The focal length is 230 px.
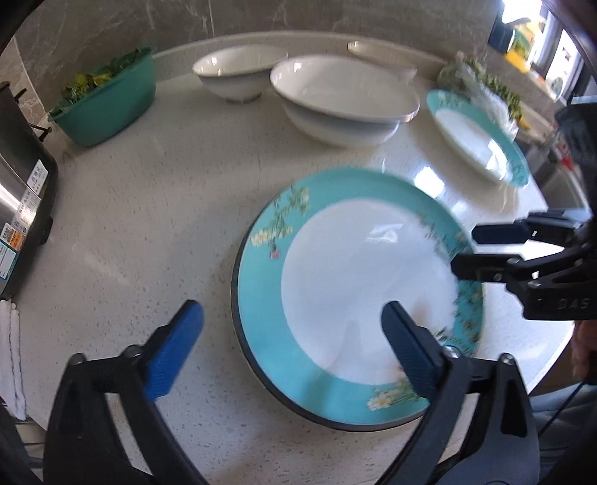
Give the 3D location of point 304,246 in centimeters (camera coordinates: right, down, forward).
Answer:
(1.0, 0.1, 17.0)

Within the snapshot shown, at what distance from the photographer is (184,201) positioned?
19.3cm

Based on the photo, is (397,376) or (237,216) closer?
(397,376)

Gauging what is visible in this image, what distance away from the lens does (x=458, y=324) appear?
14.7 cm

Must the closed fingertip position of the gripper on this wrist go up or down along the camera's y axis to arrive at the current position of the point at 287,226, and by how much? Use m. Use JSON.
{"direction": "up", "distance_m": 0.048}

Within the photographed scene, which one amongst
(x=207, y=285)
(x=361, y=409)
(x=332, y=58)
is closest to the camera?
(x=361, y=409)

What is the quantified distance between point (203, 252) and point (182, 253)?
19 millimetres

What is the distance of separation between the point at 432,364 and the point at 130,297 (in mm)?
200

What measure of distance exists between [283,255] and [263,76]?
0.720ft

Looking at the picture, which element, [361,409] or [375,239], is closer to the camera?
[361,409]

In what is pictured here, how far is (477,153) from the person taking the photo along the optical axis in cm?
27.2

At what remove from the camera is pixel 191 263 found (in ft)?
0.559

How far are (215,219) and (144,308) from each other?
9.6cm

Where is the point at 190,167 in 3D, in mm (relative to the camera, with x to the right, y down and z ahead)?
(-101, -77, 209)

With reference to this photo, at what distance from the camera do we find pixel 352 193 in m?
0.191

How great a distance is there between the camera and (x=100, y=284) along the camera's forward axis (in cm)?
15.0

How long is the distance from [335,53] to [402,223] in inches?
14.94

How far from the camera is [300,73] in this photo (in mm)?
251

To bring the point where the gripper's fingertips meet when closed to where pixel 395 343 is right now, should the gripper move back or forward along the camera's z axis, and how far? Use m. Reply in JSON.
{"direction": "back", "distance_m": 0.044}

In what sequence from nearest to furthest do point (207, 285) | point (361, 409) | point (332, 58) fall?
1. point (361, 409)
2. point (207, 285)
3. point (332, 58)

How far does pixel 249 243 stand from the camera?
0.504ft

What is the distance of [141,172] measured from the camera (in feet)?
0.667

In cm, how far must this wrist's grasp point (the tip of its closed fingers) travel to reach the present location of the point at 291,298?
2.2

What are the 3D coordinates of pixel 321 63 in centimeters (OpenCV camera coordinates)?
(4.3, -25.7, 25.4)

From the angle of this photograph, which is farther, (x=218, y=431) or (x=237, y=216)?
(x=237, y=216)

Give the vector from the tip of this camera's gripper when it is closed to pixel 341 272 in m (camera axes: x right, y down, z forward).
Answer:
(0.037, -0.015, 0.033)

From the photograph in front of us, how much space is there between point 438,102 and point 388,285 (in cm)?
38.5
